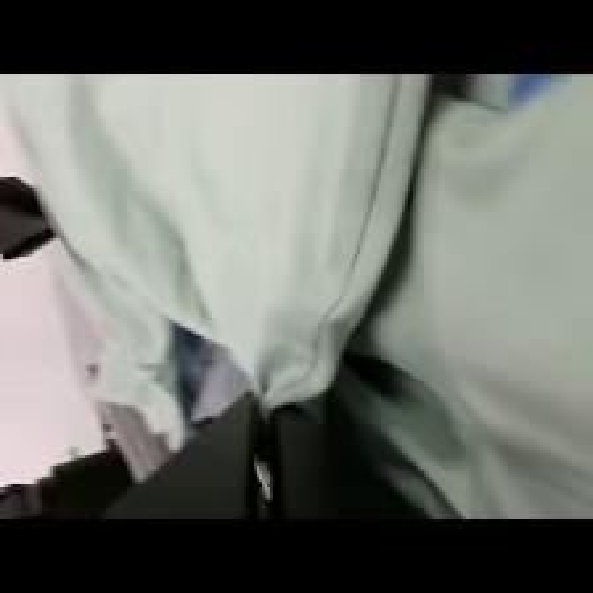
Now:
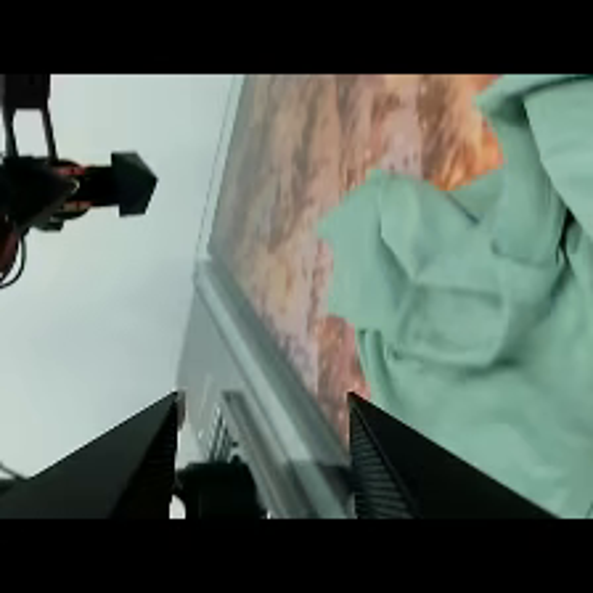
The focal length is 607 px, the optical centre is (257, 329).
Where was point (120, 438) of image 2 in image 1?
on the gripper
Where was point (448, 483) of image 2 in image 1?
on the gripper
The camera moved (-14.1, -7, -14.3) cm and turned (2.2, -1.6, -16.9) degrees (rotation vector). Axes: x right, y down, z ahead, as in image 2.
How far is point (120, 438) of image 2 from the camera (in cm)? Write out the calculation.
Match in image 1: it moves with the camera, so can't triangulate
Depth ~ 16.7 cm
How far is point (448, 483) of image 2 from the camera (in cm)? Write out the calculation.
Match in image 1: it moves with the camera, so can't triangulate
Depth ~ 14.4 cm
